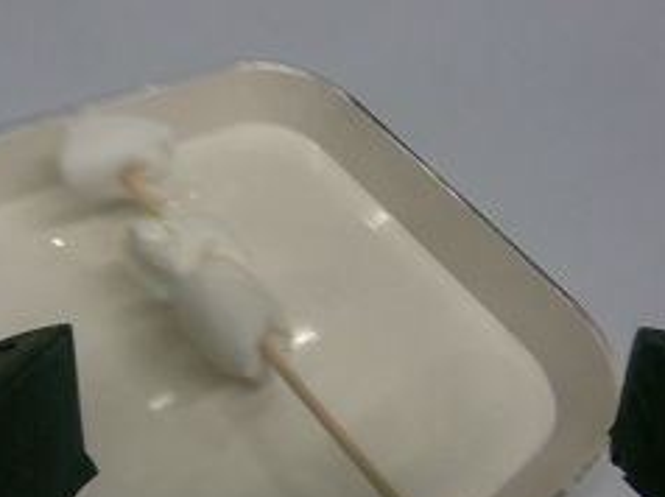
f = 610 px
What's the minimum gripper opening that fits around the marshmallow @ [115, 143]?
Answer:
The physical width of the marshmallow @ [115, 143] comes out to 1.1 in.
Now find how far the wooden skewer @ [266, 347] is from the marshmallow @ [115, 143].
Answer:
From the marshmallow @ [115, 143] to the wooden skewer @ [266, 347] it is 2.5 in.
